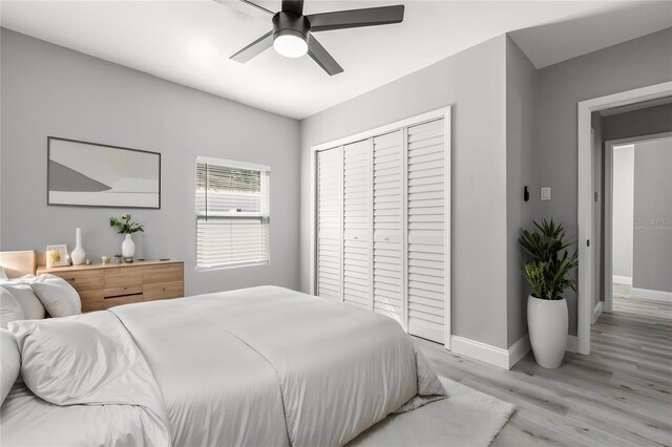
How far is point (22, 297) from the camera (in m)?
1.92
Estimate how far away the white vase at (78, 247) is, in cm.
285.9
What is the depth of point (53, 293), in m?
2.12
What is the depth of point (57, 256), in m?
2.75
